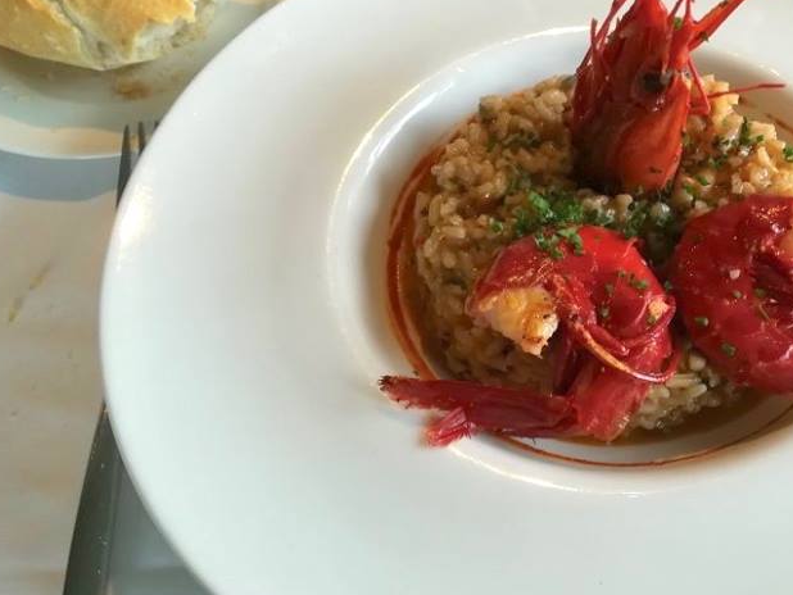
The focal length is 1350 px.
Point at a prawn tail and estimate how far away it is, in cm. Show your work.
Pixel: (481, 409)
Opposite edges: (384, 391), (574, 422)
Span in the image = sqrt((574 - 384)^2 + (422 - 391)^2) = 193 px
Real span ≈ 5.2 cm
Distance from the camera = focal length * real span / span in the image = 1350 * 5.2 / 193 = 36.4 cm
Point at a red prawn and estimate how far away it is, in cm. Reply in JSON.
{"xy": [788, 307], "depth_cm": 38.4}
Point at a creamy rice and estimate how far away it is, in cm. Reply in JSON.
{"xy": [544, 166], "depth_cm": 42.0}
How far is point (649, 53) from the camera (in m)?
0.39
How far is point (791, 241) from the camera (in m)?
0.38
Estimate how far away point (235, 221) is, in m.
0.38
